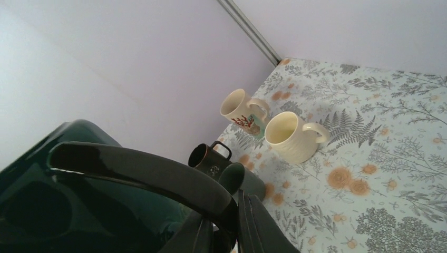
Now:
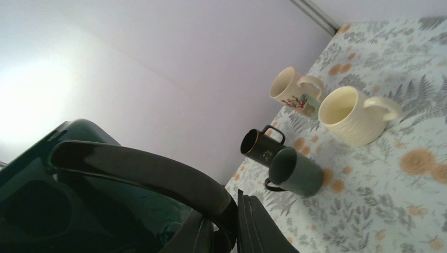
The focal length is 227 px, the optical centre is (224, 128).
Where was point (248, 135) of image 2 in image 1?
[197, 149]
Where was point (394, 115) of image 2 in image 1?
[324, 138]
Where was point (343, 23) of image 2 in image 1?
[284, 57]
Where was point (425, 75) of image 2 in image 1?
[344, 109]
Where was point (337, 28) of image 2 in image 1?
[279, 60]
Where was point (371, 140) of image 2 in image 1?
[306, 159]
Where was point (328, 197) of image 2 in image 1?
[269, 209]
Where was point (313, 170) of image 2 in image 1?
[257, 184]
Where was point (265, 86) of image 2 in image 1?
[214, 103]
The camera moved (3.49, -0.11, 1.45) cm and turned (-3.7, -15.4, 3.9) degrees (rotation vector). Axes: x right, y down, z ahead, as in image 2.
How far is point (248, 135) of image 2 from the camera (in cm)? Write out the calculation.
Same point in image 1: (197, 149)
Lens distortion: small
Without the rotation = (197, 149) rotated by (3.7, 15.4, -3.9) degrees = (259, 134)
Shift in x = 259 − 248 = 11 px
Pixels from centre = 259 − 224 = 35 px
Depth = (focal length × move right − pixels from centre × move ahead) ÷ shift = (227 × 3.49 − 35 × 1.45) ÷ 11 = (792.23 − 50.75) ÷ 11 = 741.48 ÷ 11 = 67.4 cm
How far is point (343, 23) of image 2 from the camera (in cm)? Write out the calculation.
Same point in image 1: (284, 57)
Lens distortion: small
Without the rotation = (284, 57) rotated by (3.7, 15.4, -3.9) degrees = (352, 24)
Shift in x = 352 − 343 = 9 px, too small to triangulate
Depth by eye ≈ 72.1 cm
